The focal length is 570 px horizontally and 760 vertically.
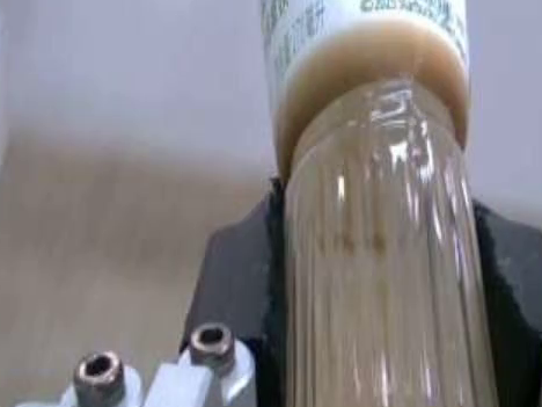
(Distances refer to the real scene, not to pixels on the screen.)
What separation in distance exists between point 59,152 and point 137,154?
0.078m

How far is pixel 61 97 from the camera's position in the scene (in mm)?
631

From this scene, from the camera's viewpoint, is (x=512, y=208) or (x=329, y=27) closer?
(x=329, y=27)

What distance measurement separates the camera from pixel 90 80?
62.5cm

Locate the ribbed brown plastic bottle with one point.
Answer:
(386, 300)

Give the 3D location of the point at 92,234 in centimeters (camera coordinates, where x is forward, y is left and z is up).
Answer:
(53.4, 16.2, -2.1)

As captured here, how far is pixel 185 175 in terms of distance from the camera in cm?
62.1

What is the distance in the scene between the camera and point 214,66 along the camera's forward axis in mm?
626

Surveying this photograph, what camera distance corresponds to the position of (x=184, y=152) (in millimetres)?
661

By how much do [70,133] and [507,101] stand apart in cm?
50.8

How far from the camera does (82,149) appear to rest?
24.56 inches

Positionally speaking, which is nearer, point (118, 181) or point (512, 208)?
point (118, 181)

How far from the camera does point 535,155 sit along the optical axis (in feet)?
2.304

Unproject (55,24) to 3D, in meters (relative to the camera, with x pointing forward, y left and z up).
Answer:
(0.596, 0.216, 0.136)

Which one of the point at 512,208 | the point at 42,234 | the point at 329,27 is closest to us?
the point at 329,27

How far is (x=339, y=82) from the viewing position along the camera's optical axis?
0.403 feet

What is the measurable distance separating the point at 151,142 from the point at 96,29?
0.109 metres
